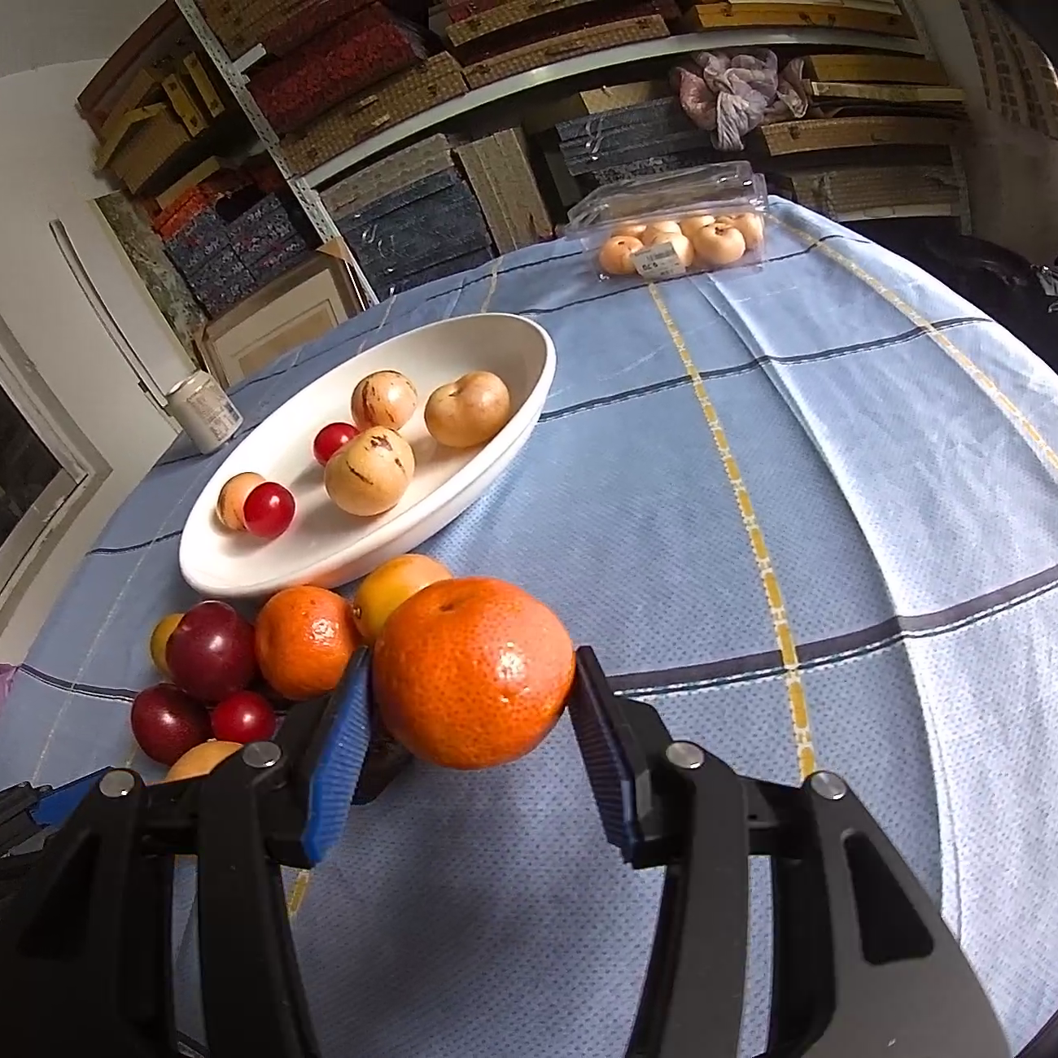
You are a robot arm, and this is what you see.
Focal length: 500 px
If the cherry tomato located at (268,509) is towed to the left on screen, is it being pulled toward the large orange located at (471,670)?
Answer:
No.
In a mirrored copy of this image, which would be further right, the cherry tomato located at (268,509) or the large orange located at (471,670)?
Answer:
The cherry tomato.
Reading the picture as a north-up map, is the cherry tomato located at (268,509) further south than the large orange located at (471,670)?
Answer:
No.
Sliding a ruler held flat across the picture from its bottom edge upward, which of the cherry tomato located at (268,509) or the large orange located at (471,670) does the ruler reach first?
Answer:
The large orange.
